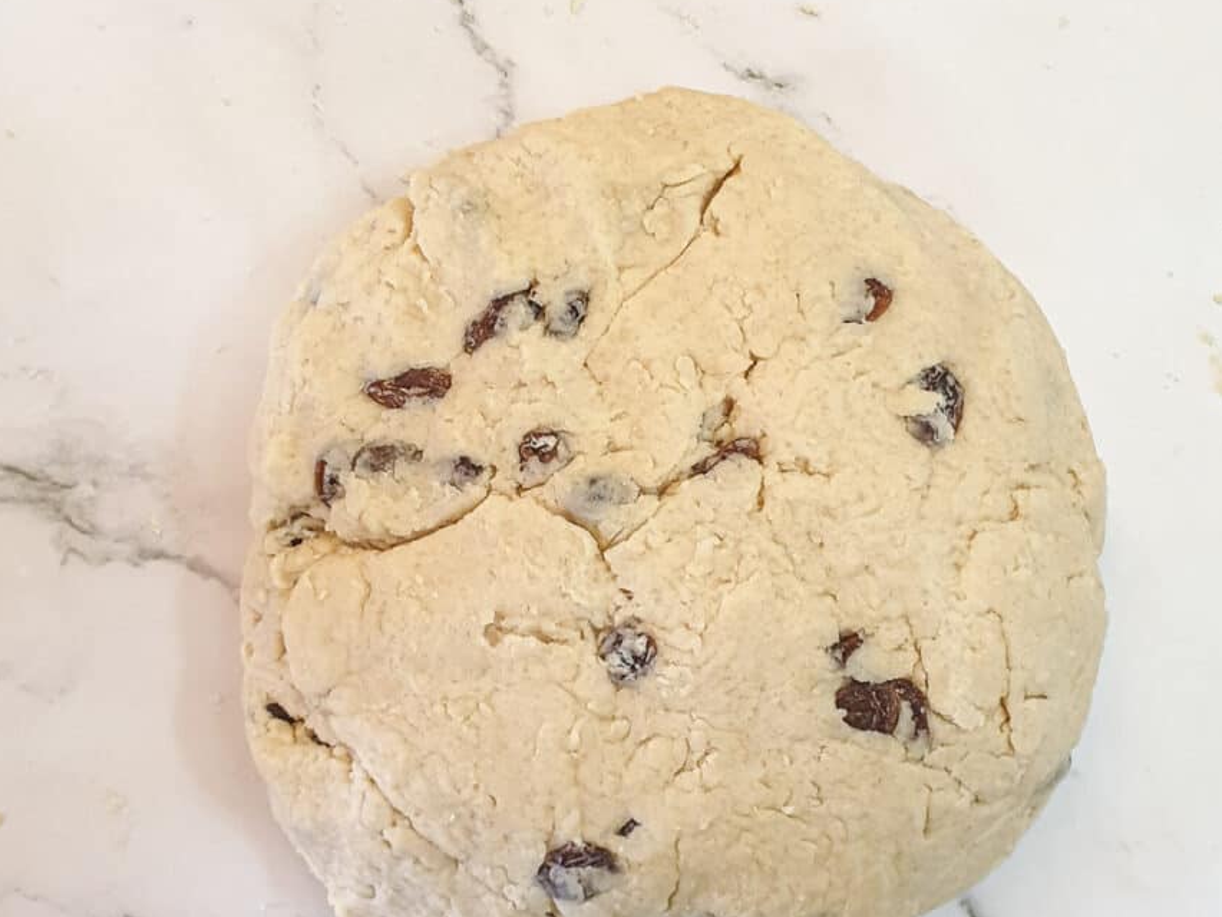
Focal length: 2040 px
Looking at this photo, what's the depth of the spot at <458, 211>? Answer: 37.7 centimeters
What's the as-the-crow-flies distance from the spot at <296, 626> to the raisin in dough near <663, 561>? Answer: 6.8 centimeters
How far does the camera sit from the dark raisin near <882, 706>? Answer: 36.1 centimeters
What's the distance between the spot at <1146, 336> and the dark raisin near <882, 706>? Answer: 12.5 centimeters
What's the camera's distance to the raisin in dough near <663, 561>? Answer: 35.9 centimeters
